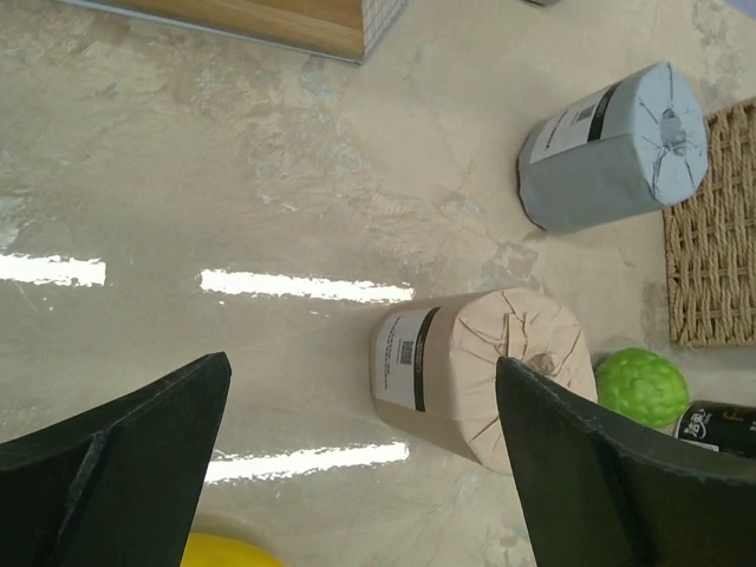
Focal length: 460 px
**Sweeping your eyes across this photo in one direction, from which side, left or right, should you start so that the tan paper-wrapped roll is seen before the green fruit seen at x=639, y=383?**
left

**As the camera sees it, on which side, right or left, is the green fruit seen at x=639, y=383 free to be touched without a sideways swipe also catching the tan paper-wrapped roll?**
right

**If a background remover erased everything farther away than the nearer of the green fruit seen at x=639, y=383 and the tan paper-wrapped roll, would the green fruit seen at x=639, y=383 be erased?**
yes

